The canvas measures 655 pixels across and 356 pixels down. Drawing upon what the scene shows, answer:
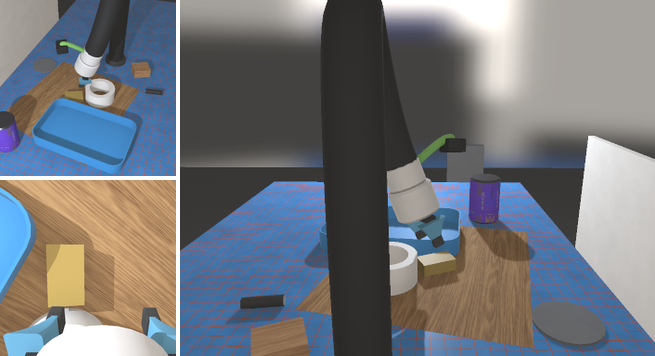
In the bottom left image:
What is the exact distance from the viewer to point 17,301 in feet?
0.710

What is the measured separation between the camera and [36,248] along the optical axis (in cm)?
21.2

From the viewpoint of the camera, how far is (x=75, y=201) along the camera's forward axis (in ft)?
0.695

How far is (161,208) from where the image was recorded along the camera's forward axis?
0.226m

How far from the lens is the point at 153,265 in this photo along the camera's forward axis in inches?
9.17

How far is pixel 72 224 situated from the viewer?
214 millimetres

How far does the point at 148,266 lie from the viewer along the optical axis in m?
0.232

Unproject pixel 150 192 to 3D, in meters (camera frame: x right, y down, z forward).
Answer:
(0.076, -0.091, 0.222)

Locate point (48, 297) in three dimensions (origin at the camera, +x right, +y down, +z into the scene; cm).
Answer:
(-4.0, 3.0, 19.7)

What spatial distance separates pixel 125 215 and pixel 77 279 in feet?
0.315

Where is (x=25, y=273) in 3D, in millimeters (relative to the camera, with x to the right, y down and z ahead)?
(-69, 6, 214)

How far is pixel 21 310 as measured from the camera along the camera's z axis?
0.218 m

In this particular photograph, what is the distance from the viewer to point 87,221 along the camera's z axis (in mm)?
216
